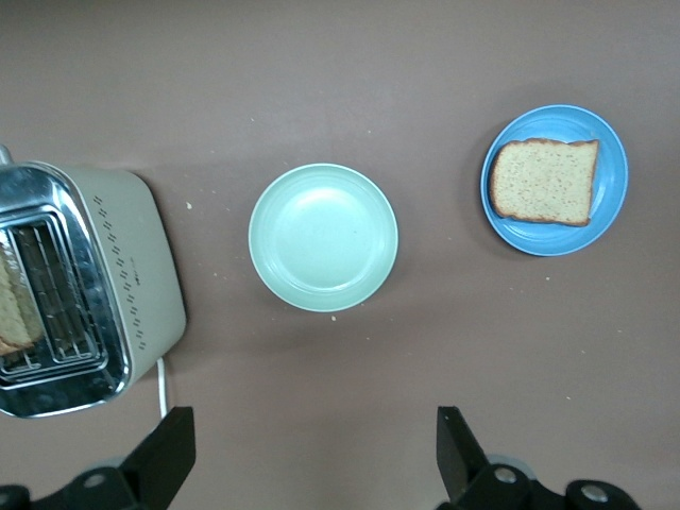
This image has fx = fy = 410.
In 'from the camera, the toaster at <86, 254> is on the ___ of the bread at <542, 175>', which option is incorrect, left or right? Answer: right
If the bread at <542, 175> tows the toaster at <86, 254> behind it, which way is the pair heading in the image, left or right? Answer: right
